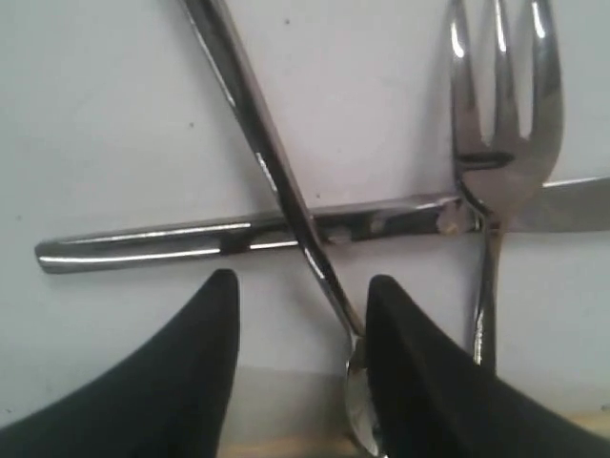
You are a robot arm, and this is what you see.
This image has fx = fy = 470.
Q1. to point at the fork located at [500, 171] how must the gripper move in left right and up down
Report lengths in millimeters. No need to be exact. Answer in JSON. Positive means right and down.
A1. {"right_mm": 50, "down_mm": -39}

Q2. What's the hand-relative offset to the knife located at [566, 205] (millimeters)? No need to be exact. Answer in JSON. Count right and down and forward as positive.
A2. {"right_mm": 69, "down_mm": -29, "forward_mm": 14}

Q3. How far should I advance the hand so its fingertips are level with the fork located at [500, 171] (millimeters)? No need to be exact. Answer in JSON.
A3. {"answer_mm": 12}

